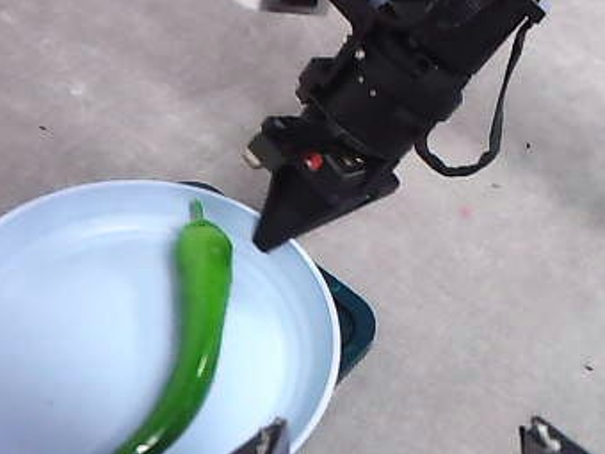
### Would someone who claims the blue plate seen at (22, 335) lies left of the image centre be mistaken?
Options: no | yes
no

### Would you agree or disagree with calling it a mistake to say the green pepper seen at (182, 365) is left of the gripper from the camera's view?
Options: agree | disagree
disagree

